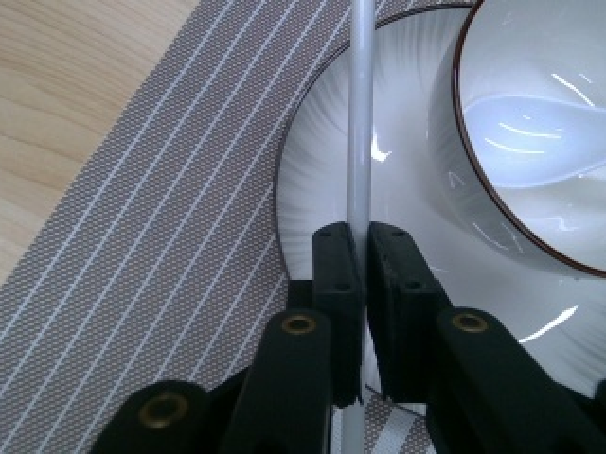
In the real scene, the striped placemat @ (158, 246) and the bowl @ (586, 218) are separated by 18.9 cm, point to point.
In the real scene, point (122, 70) and the single white chopstick @ (358, 114) are separated by 14.8 cm, point to point.
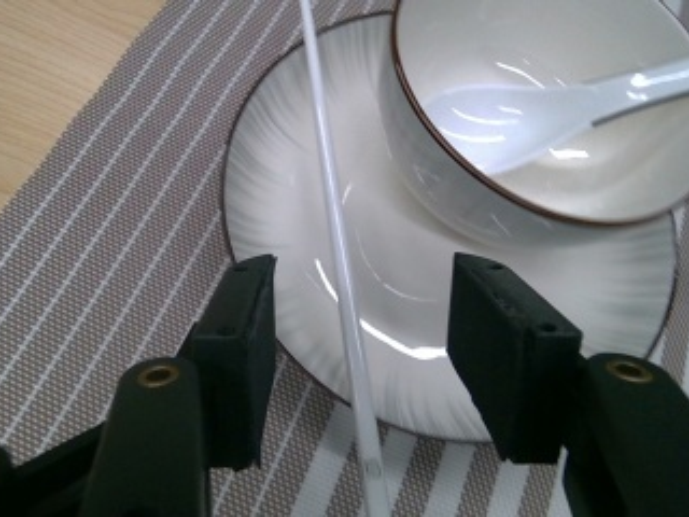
In the real scene, the white bowl @ (517, 44) and the white plate @ (610, 291) are separated by 10.8 cm, point to point.
In the real scene, the striped placemat @ (87, 268) and the spoon @ (625, 91) are separated by 21.1 cm, point to point.
